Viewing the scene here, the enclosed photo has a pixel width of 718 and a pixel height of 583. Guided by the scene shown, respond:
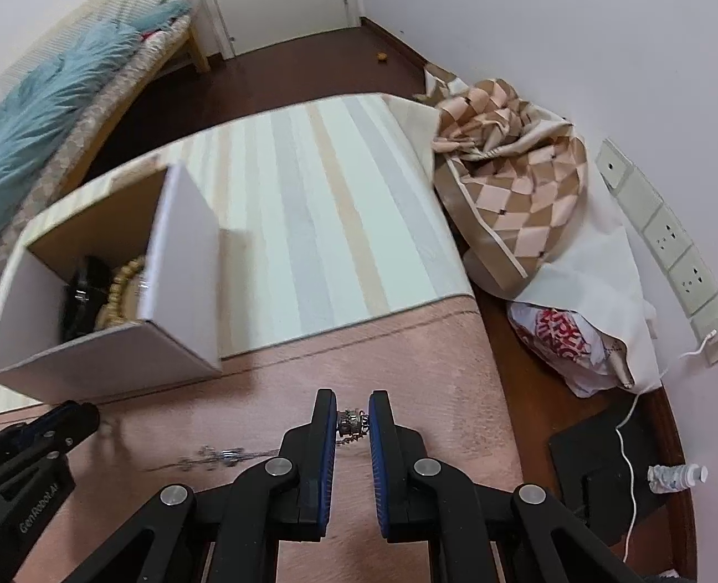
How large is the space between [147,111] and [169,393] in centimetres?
209.2

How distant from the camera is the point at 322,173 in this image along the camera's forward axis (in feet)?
0.850

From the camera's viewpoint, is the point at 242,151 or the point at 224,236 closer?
the point at 224,236

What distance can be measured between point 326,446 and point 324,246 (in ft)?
0.503

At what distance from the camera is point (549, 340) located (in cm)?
46.1

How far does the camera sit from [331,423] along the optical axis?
0.320ft

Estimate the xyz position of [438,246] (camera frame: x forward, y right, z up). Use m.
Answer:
(0.209, 0.050, 0.029)

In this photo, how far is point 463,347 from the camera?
0.569ft

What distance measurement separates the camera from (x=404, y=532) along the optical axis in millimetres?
60

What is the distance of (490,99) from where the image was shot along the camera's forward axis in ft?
1.872

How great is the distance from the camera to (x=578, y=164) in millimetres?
468

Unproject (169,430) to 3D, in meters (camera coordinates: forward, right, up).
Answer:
(0.165, -0.110, -0.079)

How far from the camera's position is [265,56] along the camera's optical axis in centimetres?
165.0

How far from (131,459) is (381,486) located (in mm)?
176

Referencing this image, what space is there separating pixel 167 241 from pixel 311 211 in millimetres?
111

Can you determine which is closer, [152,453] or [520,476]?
[520,476]

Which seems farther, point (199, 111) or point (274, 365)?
point (199, 111)
